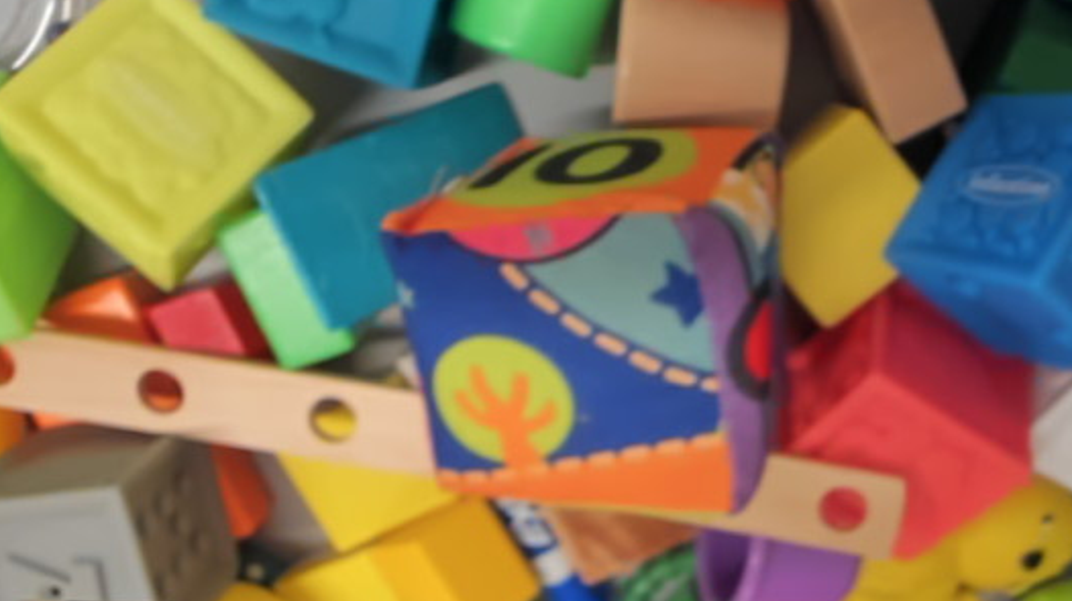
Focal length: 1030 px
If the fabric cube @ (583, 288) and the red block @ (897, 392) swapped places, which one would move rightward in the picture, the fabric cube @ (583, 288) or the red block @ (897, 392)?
the fabric cube
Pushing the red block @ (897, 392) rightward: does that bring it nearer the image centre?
no
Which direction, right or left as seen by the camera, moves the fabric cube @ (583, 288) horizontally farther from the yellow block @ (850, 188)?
left
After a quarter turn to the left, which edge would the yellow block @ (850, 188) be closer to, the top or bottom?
top
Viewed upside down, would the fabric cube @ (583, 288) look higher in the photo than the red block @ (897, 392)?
no
